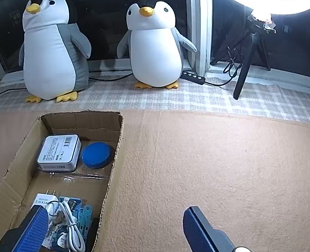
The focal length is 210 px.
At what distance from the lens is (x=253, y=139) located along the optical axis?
38.6 cm

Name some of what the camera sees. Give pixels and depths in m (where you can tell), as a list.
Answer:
- round blue lid (97, 155): 0.338 m
- grey-white tin (59, 152): 0.329 m
- white cable (73, 232)
- open cardboard box (4, 182): 0.254 m

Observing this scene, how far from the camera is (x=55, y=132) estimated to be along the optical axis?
0.39m

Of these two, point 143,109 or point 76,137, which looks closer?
point 76,137

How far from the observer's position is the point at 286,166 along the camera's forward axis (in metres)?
0.34

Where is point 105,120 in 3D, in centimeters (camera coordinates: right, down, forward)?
(-8.6, -0.9, 36.2)

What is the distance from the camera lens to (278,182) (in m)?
0.32

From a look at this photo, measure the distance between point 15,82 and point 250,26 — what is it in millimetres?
727

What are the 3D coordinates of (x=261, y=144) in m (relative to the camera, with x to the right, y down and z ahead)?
(0.210, 0.029, 0.376)

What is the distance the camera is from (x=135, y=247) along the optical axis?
248 millimetres

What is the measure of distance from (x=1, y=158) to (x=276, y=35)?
76.0 cm

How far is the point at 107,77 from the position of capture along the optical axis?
0.57 metres

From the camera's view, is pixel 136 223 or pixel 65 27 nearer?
pixel 136 223

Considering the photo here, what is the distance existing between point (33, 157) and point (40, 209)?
28.6 centimetres

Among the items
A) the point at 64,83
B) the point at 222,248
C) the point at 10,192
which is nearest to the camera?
the point at 222,248

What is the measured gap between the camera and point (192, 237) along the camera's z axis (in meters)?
0.09

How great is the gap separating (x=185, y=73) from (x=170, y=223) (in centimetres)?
38.7

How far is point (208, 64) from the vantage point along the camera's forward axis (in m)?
0.55
